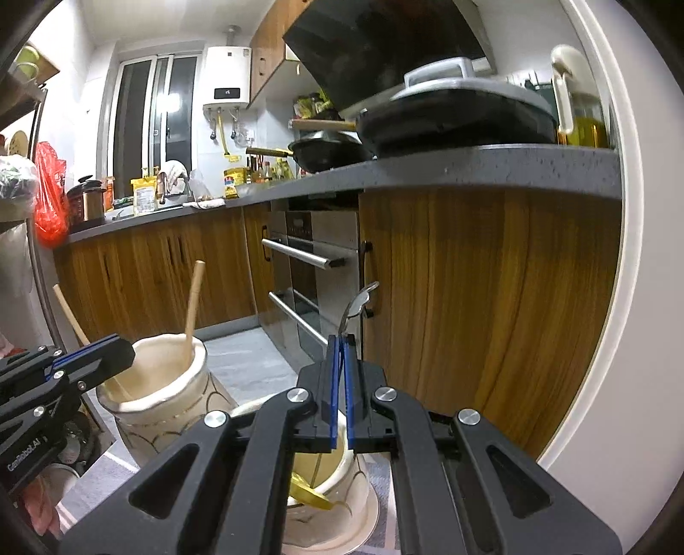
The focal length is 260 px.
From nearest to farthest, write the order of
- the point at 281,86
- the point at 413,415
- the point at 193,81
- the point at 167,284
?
the point at 413,415 → the point at 167,284 → the point at 281,86 → the point at 193,81

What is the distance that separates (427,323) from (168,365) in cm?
35.8

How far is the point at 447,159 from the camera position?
0.272 m

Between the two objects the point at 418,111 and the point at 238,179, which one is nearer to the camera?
the point at 418,111

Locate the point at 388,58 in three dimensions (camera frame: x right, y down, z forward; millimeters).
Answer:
(197, -889, 760)

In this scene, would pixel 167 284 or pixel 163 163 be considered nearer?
pixel 167 284

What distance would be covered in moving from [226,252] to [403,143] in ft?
4.148

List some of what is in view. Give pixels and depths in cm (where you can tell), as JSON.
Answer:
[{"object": "smaller cream pot", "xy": [357, 491], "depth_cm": 11.0}, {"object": "yellow-green utensil", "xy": [310, 498]}, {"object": "metal spoon", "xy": [357, 305]}]

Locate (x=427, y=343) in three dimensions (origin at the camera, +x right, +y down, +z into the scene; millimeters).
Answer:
(144, 103, 403)

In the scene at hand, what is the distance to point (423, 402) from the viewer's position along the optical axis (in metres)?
0.429

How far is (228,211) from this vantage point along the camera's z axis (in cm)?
131.8

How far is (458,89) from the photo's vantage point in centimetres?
22.8

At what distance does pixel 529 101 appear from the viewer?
0.222 meters

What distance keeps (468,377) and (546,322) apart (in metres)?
0.153

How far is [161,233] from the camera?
1.139 m

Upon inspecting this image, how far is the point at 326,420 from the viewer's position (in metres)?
0.072

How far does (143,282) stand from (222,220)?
565mm

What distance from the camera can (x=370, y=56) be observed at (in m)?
0.795
